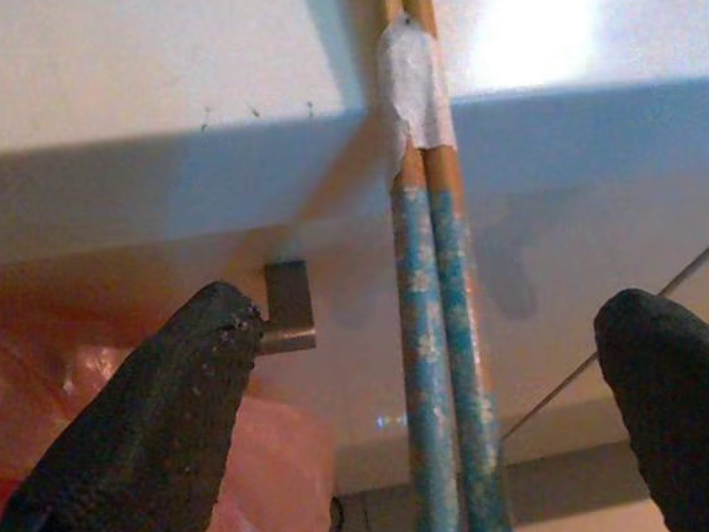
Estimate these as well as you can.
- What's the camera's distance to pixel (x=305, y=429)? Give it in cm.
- Approximately 24.0cm.
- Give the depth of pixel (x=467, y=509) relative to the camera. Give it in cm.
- It's 7.7cm away.
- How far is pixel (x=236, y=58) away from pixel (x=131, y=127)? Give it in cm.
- 2.5cm
